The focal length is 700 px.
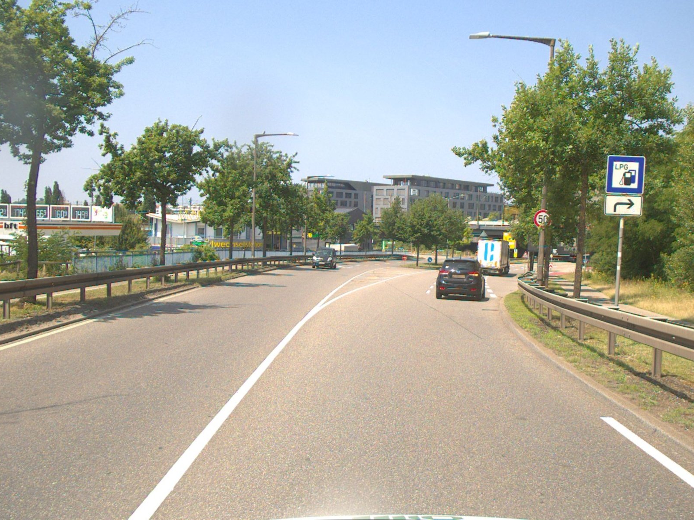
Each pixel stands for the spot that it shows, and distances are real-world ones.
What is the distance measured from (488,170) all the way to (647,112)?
13614 mm

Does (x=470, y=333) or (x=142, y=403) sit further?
(x=470, y=333)

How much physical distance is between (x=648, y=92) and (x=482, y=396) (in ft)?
31.8

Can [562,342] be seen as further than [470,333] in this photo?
No

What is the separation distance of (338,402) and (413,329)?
24.9 feet

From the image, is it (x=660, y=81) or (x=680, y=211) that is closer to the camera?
(x=660, y=81)

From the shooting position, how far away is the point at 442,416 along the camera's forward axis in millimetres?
6782

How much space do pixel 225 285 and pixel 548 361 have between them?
2010 cm

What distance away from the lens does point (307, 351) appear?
11076 millimetres

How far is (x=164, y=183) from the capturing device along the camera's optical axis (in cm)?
2792

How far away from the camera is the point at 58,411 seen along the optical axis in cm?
676

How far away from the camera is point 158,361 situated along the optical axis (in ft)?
32.2

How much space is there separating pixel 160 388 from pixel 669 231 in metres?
38.2

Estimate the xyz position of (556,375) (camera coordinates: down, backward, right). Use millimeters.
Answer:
(1493, -9442, 2851)

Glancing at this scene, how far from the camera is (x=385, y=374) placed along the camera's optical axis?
9211mm

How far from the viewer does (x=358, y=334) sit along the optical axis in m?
13.6

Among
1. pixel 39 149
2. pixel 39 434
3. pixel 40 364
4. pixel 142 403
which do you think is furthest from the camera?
pixel 39 149

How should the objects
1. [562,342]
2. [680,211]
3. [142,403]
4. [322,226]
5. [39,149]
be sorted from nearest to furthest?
[142,403]
[562,342]
[39,149]
[680,211]
[322,226]

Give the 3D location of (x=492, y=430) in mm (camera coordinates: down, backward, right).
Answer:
(1464, -6274, 1309)

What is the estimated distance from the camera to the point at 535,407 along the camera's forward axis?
7209 mm

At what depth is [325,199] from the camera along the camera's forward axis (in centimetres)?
7833

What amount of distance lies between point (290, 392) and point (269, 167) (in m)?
45.3

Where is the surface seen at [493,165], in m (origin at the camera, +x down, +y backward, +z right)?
(-3.65, -28.25, 5.95)
